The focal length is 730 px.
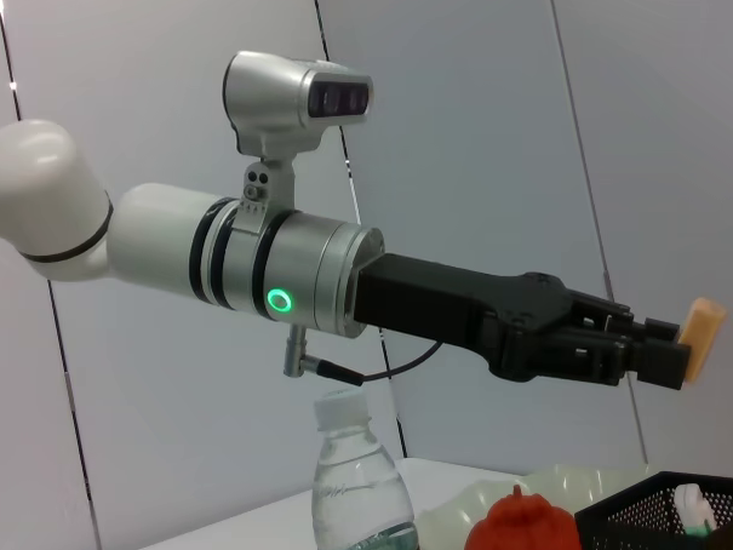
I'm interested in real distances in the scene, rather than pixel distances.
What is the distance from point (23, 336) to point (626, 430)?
2.113ft

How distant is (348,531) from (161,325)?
0.58 meters

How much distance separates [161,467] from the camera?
88.4 centimetres

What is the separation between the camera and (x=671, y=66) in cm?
59.0

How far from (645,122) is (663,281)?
135 mm

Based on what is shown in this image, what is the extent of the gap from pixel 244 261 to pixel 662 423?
457mm

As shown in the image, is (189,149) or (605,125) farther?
(189,149)

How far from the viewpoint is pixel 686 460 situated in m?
0.64

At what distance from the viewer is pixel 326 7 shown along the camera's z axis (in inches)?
39.96

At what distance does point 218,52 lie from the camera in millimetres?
960

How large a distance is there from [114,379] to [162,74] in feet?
1.25

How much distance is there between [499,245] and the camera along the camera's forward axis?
0.79 m

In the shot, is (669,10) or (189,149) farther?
(189,149)

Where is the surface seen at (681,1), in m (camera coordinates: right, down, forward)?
(0.246, -0.214, 0.576)

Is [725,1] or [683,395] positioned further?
[683,395]

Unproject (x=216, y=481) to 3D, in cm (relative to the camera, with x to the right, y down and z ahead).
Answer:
(-18.4, 25.4, 90.9)

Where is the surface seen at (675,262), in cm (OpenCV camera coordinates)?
(25.8, -1.1, 61.5)

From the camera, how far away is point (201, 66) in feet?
3.11

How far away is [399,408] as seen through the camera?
101.7 cm

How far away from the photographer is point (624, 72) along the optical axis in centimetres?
62.9

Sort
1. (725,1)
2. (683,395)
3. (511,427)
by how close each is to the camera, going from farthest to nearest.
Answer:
(511,427)
(683,395)
(725,1)

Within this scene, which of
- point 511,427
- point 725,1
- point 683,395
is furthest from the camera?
point 511,427

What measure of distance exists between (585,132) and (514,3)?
0.16m
